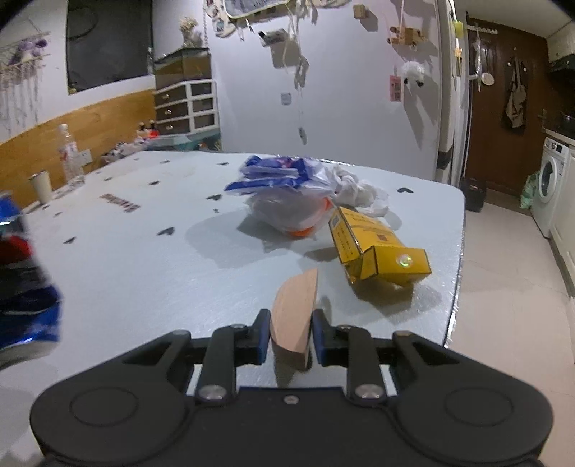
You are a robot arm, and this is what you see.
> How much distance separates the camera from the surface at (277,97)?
Roughly 1102 mm
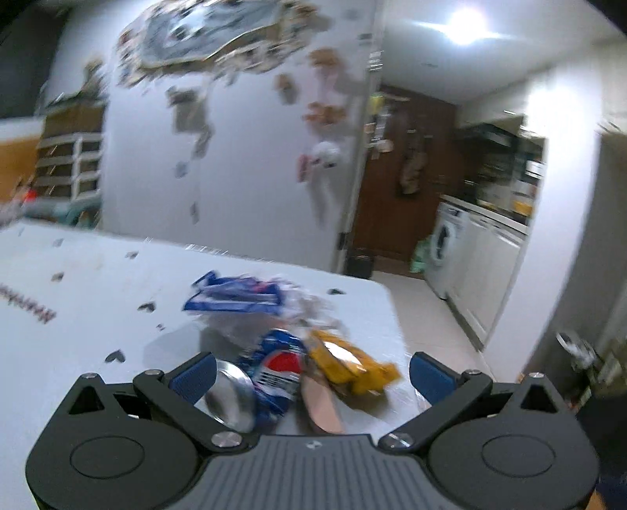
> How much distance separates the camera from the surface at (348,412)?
Roughly 272 mm
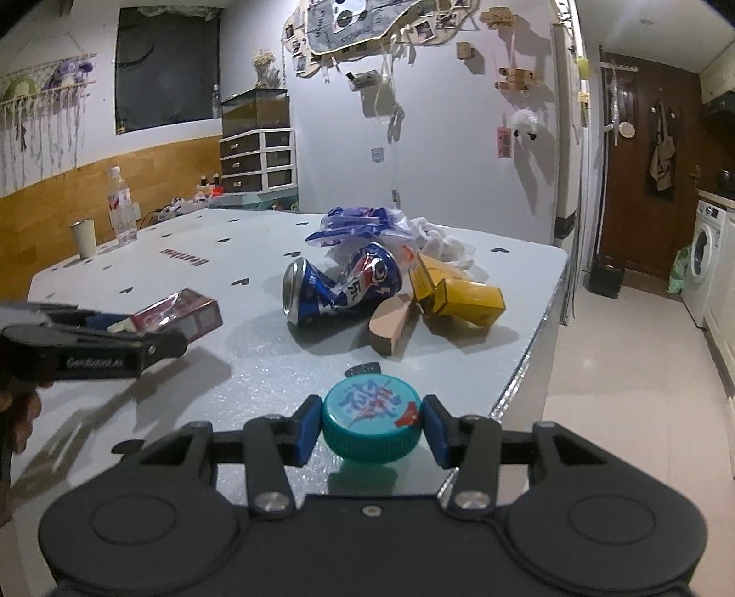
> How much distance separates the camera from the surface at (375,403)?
Roughly 128 mm
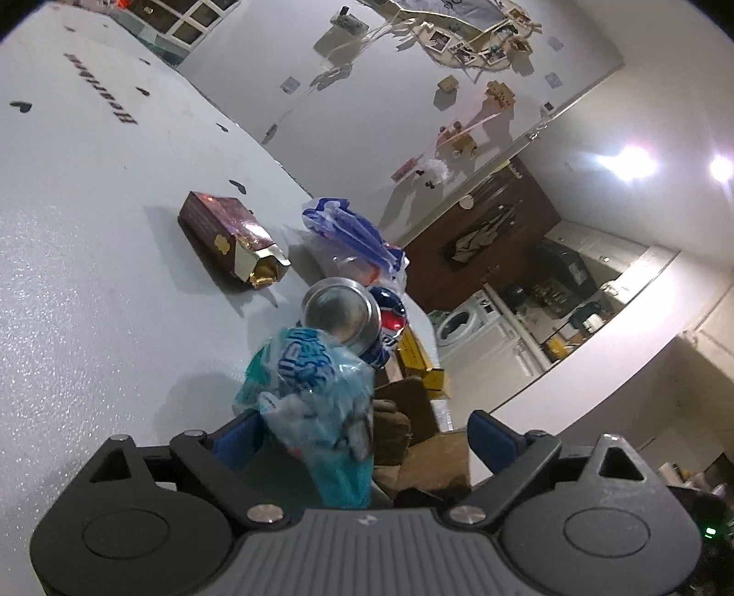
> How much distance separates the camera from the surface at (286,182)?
Roughly 541 mm
